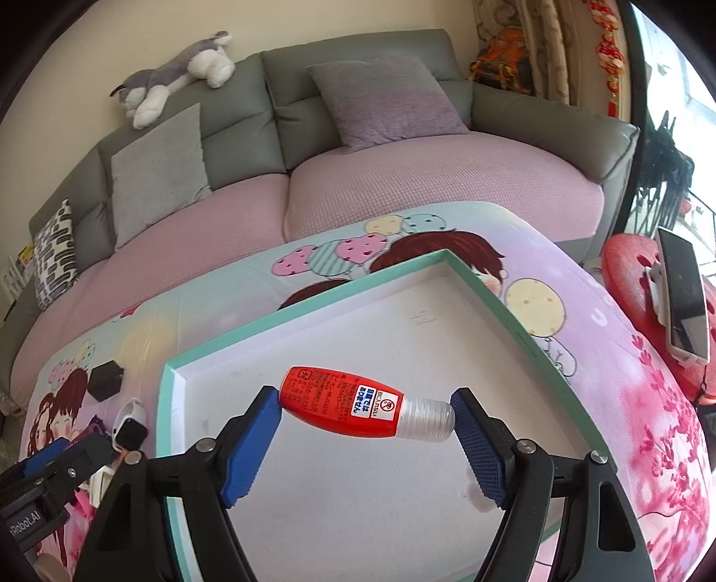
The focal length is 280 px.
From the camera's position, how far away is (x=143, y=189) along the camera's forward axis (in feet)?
1.92

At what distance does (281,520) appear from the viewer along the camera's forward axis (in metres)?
0.14

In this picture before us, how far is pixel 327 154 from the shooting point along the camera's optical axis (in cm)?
72.2

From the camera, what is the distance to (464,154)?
1.732 feet

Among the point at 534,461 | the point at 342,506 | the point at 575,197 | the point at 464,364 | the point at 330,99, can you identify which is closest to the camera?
the point at 534,461

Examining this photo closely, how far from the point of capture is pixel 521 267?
246 millimetres

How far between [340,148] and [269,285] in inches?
25.27

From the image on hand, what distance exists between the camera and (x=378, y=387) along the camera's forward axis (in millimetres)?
112

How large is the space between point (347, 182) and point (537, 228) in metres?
0.41

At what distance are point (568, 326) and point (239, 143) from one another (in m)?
0.98

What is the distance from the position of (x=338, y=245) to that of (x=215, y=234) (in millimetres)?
307

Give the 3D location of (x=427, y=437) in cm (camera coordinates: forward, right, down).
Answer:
(10.5, 2.7, 5.0)

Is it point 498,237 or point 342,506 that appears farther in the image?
point 498,237

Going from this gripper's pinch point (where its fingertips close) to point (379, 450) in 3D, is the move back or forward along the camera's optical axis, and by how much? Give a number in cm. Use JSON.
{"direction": "forward", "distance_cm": 3.7}

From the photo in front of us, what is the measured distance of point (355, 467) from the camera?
0.16 meters

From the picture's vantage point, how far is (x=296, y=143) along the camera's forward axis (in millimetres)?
761

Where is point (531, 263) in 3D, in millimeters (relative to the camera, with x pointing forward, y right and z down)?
(249, 178, -57)

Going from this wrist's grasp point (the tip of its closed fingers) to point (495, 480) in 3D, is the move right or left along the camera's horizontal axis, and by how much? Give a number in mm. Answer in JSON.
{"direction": "right", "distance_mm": 38}

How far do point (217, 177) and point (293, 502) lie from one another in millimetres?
917

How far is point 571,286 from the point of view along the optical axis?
218 mm

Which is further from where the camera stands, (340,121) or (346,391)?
(340,121)

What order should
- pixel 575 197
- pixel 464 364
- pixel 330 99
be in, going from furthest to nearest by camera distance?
pixel 330 99 → pixel 575 197 → pixel 464 364

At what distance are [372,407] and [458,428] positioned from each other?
0.120 ft

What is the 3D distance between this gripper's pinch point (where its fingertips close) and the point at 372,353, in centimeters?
8.9

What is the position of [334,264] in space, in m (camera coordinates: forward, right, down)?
(0.309, -0.033, -0.059)

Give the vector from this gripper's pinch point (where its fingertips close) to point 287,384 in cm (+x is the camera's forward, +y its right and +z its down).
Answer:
(-1.7, -3.4, -0.8)

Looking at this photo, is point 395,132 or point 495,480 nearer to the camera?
point 495,480
